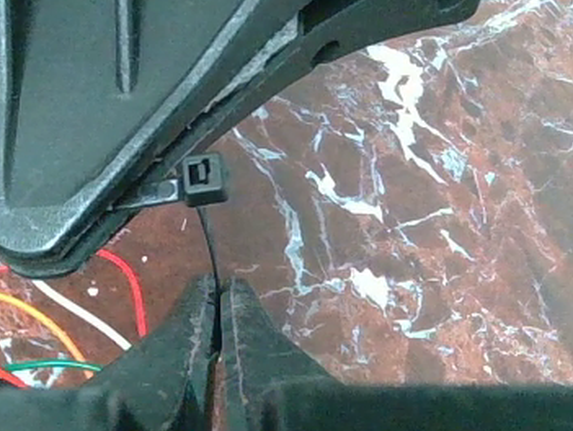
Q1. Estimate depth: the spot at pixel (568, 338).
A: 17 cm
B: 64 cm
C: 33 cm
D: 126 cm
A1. C: 33 cm

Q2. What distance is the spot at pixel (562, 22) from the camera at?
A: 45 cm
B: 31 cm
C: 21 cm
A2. A: 45 cm

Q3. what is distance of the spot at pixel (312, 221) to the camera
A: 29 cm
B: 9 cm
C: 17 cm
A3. A: 29 cm

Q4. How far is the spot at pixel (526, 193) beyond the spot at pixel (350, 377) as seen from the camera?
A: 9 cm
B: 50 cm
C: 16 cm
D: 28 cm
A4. A: 9 cm

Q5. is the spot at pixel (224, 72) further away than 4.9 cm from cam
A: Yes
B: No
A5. A: Yes

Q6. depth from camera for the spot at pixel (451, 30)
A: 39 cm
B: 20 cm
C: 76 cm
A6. A: 39 cm

